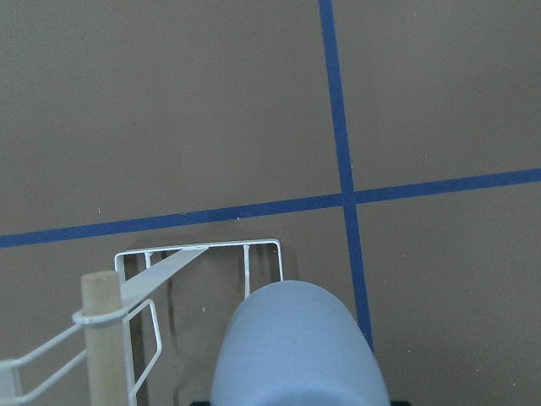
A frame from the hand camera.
Input: how far away is pixel column 510, row 233 from the camera in this shot
Output: ~12.0 inches.
Input: Please report the distance between the lens and pixel column 188, row 125.
Output: ~12.5 inches.
Input: What is the depth value of pixel column 139, row 313?
Output: ~12.8 inches.
Input: distance camera pixel column 411, row 68
Output: ~12.0 inches.
Input: At what distance from the camera does pixel column 58, row 139 appear?
Output: ~12.8 inches.
Input: How far is pixel column 398, row 294 from where the picture was taken?
Output: ~12.3 inches.
